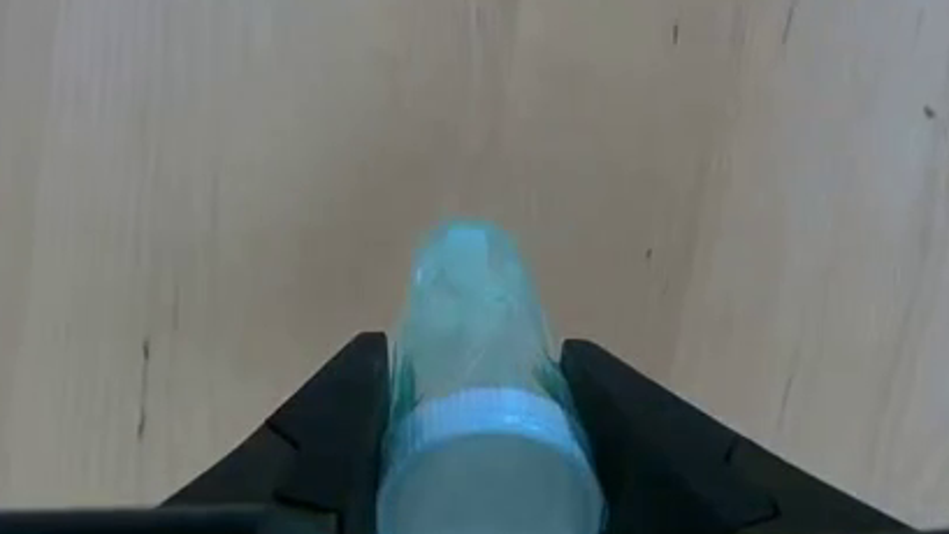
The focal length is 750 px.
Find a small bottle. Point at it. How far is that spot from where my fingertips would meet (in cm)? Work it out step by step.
Where the fingertips would meet: pixel (487, 378), depth ~ 11.0 cm
Small bottle: pixel (490, 493), depth ~ 8.1 cm
Forward = object depth - fingertip depth = 8.1 - 11.0 = -2.9 cm
Right of the fingertips ~ -0.2 cm
Down from the fingertips ~ 0.8 cm
Straight-line distance = sqrt(forward**2 + right**2 + down**2) = sqrt((-2.9)**2 + (-0.2)**2 + 0.8**2) = 3.0 cm
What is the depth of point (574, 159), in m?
0.16
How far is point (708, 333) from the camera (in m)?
0.17
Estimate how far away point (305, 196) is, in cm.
15.8
